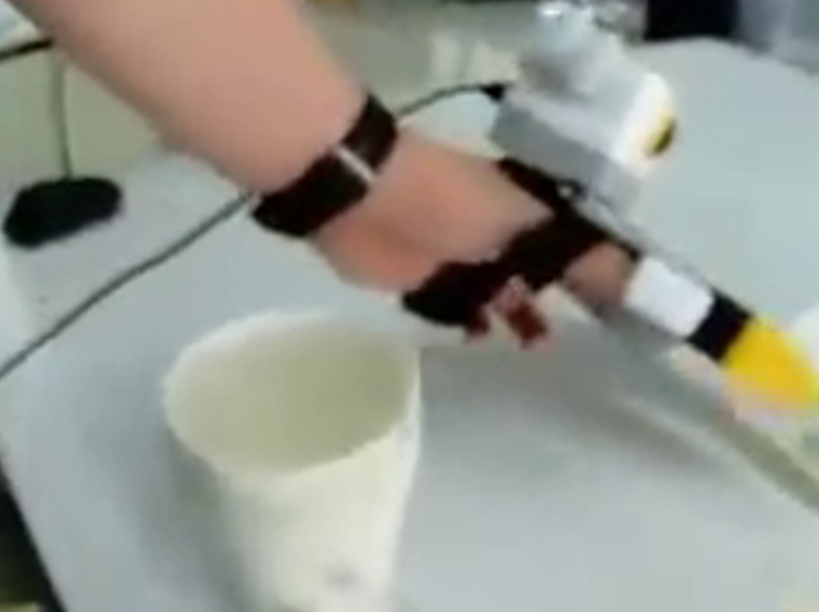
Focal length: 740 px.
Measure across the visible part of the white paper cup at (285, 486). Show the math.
Real span: about 5.4 cm
Endpoints: (208, 486), (407, 486)
Apparent span = 407 - 208 = 199 px
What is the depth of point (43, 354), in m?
0.392
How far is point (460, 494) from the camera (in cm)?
31.0
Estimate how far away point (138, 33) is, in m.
0.232
